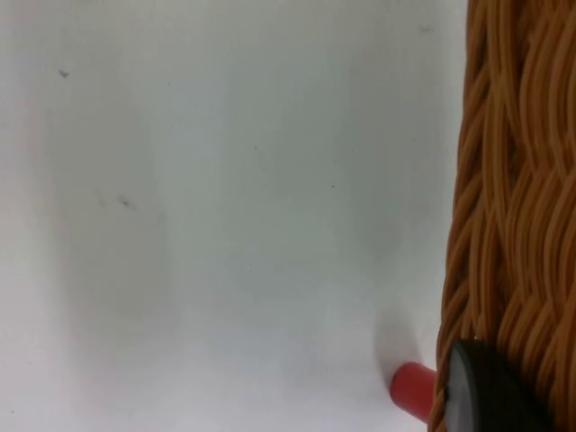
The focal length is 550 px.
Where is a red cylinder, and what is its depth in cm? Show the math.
Location: (412, 380)
Edge pixels: (406, 411), (421, 365)
Apparent size = sqrt((421 - 406)^2 + (411 - 365)^2) = 48 px
Physical size: about 2.7 cm
Depth = focal length * physical size / apparent size = 550 * 2.7 / 48 = 30.9 cm
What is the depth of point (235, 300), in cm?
27.6
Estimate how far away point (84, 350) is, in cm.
24.6
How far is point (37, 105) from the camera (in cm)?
23.0
